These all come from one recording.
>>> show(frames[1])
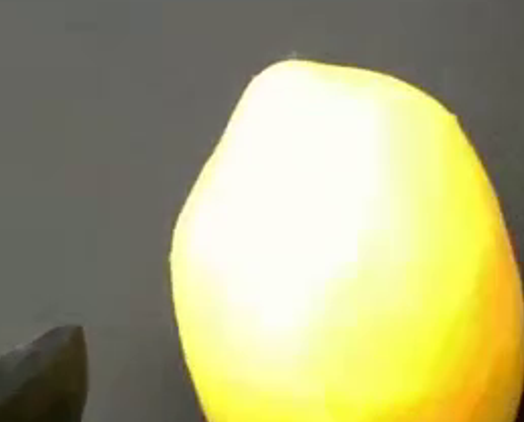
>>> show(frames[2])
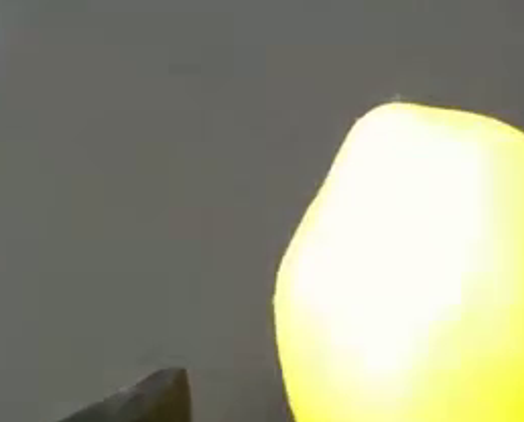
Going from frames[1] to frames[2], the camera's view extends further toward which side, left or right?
Left
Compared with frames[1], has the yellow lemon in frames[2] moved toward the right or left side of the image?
Right
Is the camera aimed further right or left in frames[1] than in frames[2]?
Right
